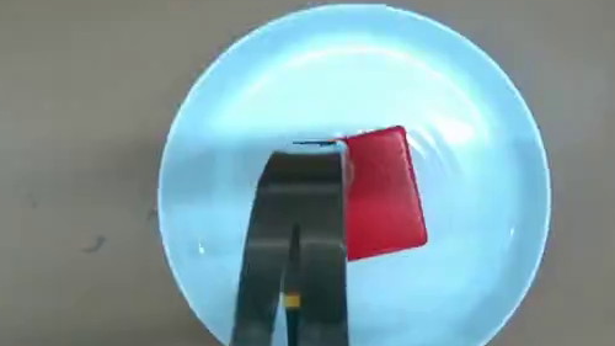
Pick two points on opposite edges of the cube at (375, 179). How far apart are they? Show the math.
Actual span ~ 4.8 cm
Edges: (367, 134), (389, 252)
Span in pixels = sqrt((389 - 367)**2 + (252 - 134)**2) = 120 px
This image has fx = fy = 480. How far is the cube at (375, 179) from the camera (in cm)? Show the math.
Depth = focal length * actual span / span in pixels = 480 * 4.8 / 120 = 19.2 cm
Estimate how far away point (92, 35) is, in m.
0.232
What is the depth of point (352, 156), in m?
0.189
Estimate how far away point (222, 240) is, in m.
0.241
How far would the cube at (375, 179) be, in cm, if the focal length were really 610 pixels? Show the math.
Depth = focal length * actual span / span in pixels = 610 * 4.8 / 120 = 24.4 cm
